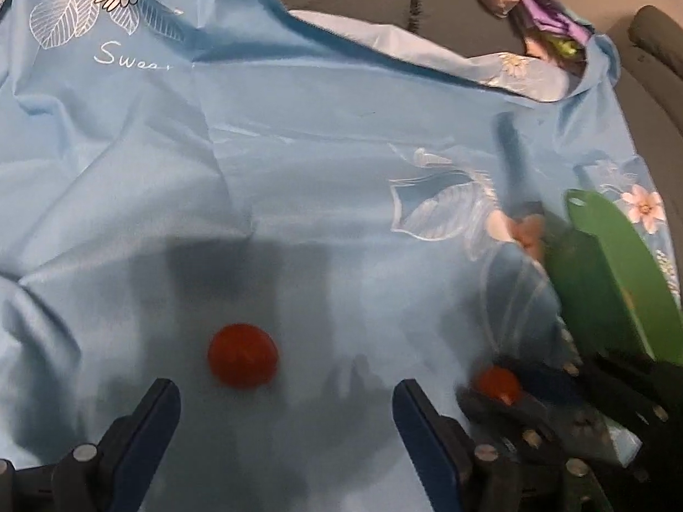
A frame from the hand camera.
Suppose the picture is reflected across a vertical line. Would the smaller orange near (498, 382) then sit to the right or left of the small red tomato near (242, 354)? Answer in JSON.
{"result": "left"}
Suppose someone at the camera is told the small red tomato near (242, 354) is leftward of the smaller orange near (498, 382). Were they told the truth? Answer in JSON.
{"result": "yes"}
If an object at the centre and the light-blue floral cloth near (162, 160) were listed from left to right, would the light-blue floral cloth near (162, 160) be listed before or after the centre object? Answer in JSON.
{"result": "before"}
Measuring x from the photo's centre, increasing to the left, is the light-blue floral cloth near (162, 160)'s horizontal error negative or positive? Answer in JSON.
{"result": "positive"}
